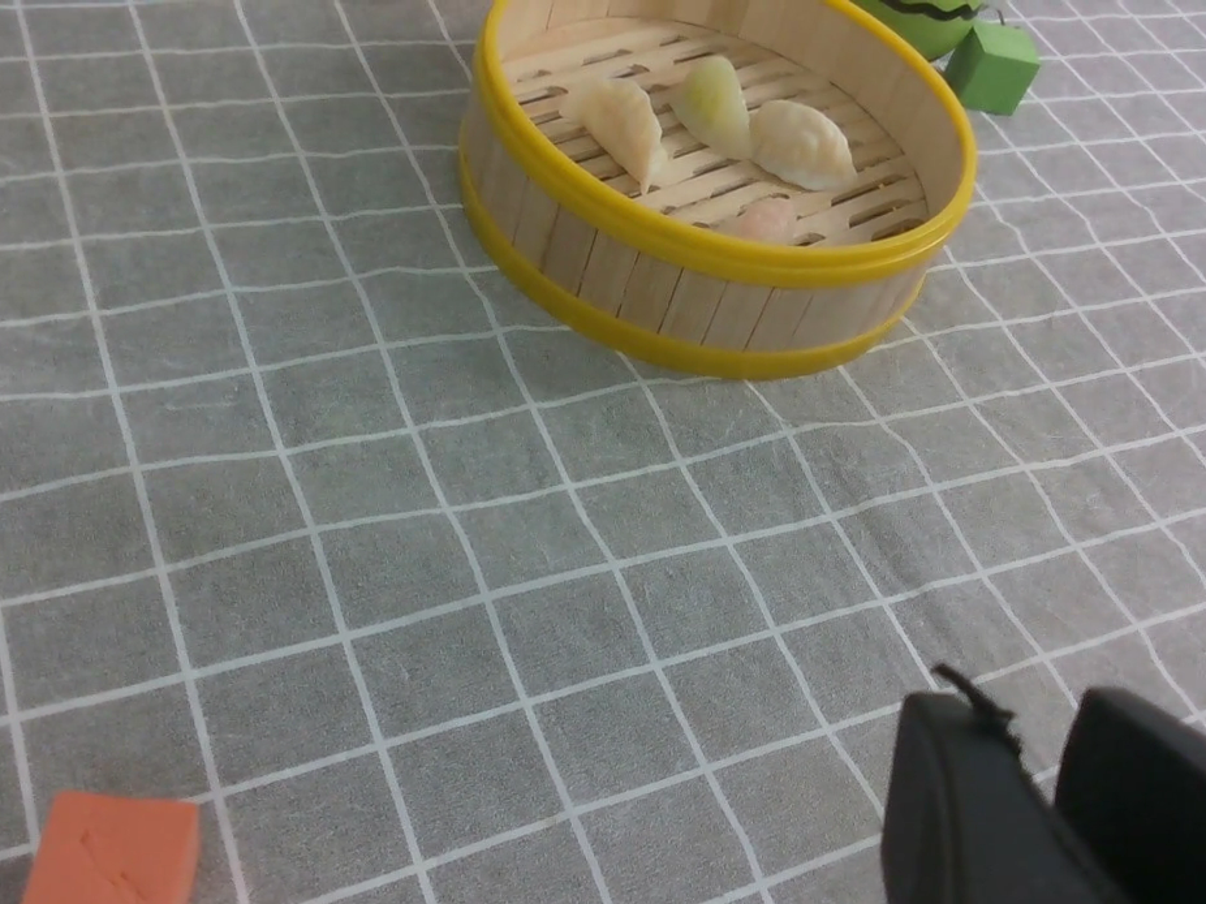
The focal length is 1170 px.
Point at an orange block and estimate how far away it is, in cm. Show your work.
Pixel: (108, 865)
Opposite edges: (33, 863), (195, 877)
Size in the image = √((195 - 33)² + (877 - 863)²) = 163 px
Physical size ≈ 3.8 cm
Depth = focal length · physical size / size in the image = 1170 · 3.8 / 163 = 27.3 cm
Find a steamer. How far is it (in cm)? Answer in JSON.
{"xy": [692, 300], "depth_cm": 46.1}
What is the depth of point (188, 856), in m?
0.30
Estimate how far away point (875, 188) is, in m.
0.54
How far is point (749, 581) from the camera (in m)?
0.44
